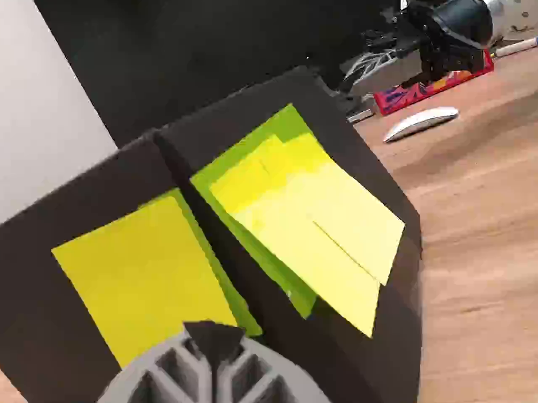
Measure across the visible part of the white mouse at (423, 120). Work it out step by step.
Real span ≈ 10.5 cm
Edge pixels: (385, 135), (457, 108)
Span in pixels = √((457 - 385)² + (135 - 108)²) = 77 px
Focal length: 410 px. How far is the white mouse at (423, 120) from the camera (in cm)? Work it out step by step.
Distance from the camera = focal length × real span / span in pixels = 410 × 10.5 / 77 = 55.9 cm
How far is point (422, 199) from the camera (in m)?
0.36
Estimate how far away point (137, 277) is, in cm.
16.7
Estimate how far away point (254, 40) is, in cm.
120.2
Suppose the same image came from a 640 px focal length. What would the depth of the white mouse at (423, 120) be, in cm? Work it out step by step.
Distance from the camera = focal length × real span / span in pixels = 640 × 10.5 / 77 = 87.3 cm
